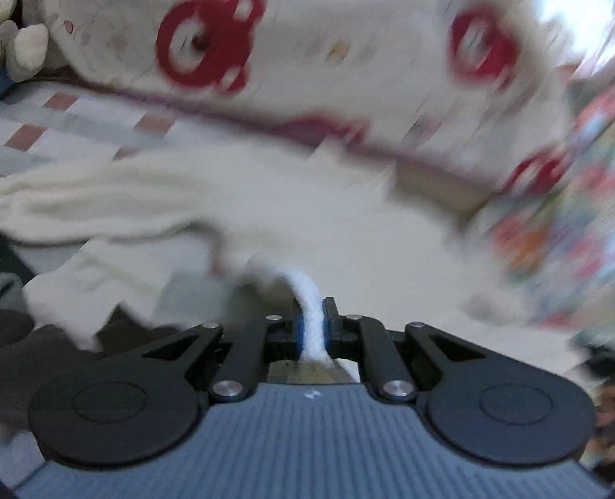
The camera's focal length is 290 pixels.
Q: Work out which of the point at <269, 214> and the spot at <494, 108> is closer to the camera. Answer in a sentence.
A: The point at <269, 214> is in front.
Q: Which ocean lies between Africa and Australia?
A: The Indian Ocean
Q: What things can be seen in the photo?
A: There is rumpled white fabric, a white pillow-like item with red patterns, dark cloth, checked fabric, colourful fabric and part of a pale fluffy object.
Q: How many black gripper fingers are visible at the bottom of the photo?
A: There are two black gripper fingers.
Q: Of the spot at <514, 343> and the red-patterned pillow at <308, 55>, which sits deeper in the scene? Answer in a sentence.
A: That would be the spot at <514, 343>.
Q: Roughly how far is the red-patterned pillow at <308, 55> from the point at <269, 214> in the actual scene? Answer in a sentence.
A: It comes to 339 millimeters.
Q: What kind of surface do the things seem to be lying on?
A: A soft, cloth-covered surface, like a bed
